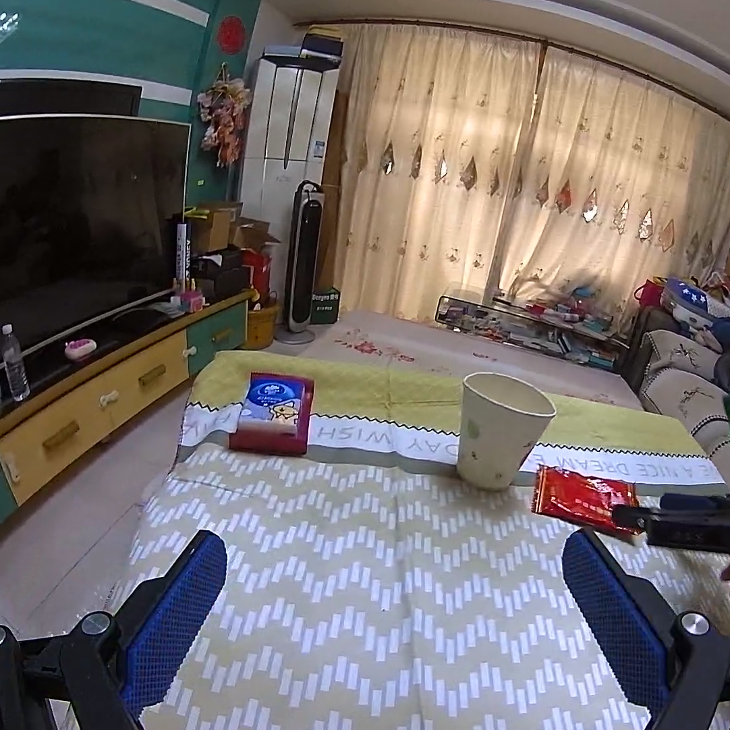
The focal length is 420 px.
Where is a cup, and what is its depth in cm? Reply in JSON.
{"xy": [500, 430], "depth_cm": 31.3}
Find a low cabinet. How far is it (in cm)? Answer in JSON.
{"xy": [57, 435], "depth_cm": 99.3}
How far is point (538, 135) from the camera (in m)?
2.104
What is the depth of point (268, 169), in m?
2.047
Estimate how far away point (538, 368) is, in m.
2.141
